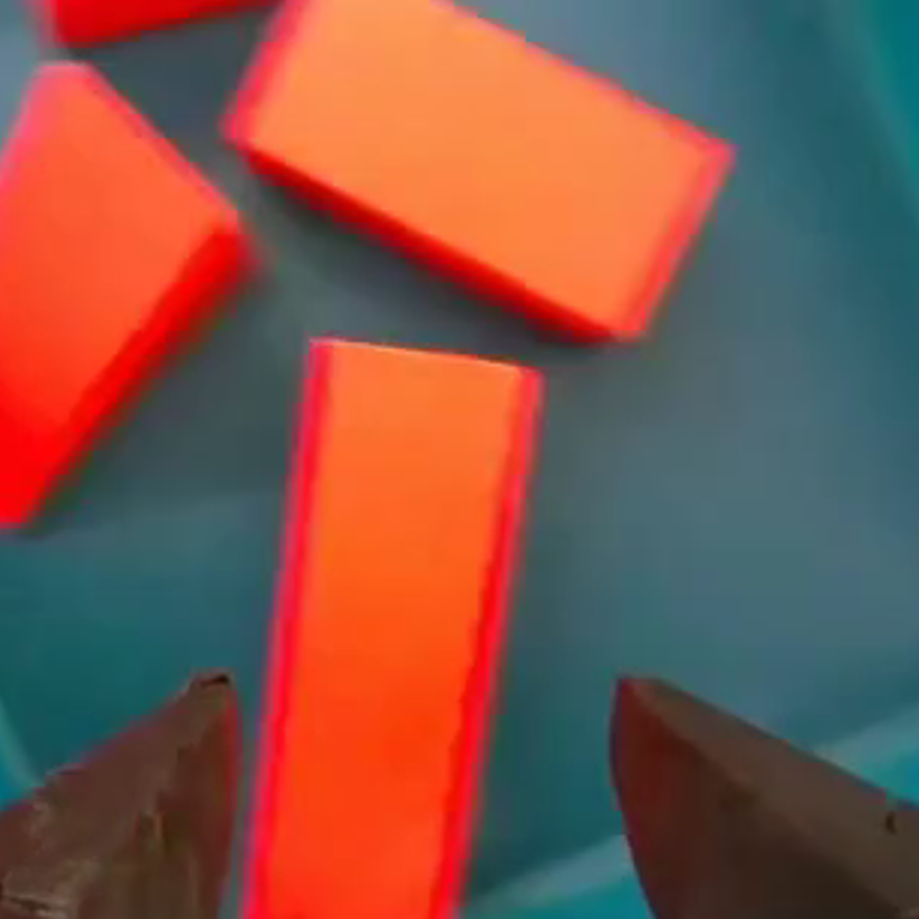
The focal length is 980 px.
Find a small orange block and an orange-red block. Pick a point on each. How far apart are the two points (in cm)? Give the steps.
Small orange block: at (464, 142), depth ≈ 13.2 cm
Orange-red block: at (415, 427), depth ≈ 13.6 cm
Difference in the image plane ≈ 3.9 cm
Depth difference = 13.6 - 13.2 = 0.4 cm
Distance = √(difference in the image plane² + depth difference²) = √(3.9² + 0.4²) = 3.9 cm
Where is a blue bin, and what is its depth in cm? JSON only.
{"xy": [911, 521], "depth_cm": 15.3}
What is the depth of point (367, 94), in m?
0.132
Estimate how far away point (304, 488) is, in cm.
14.0
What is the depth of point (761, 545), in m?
0.155
